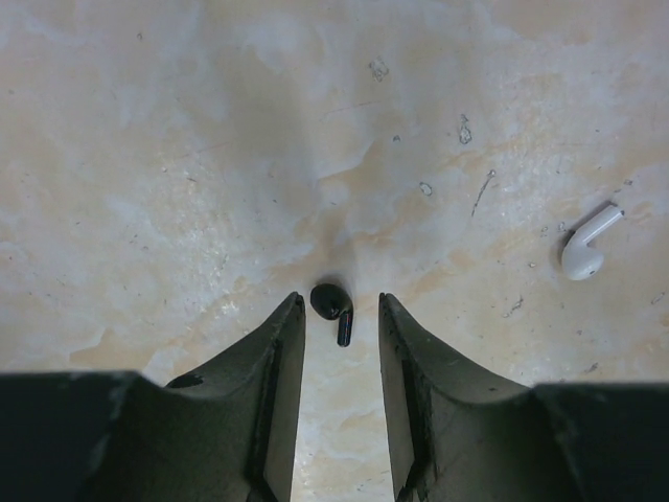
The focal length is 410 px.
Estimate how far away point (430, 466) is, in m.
0.062
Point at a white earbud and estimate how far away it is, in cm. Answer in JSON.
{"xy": [581, 260], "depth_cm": 15.9}
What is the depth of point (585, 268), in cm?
15.9
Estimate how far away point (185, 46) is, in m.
0.140
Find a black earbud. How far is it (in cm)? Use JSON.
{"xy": [332, 303], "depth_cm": 17.3}
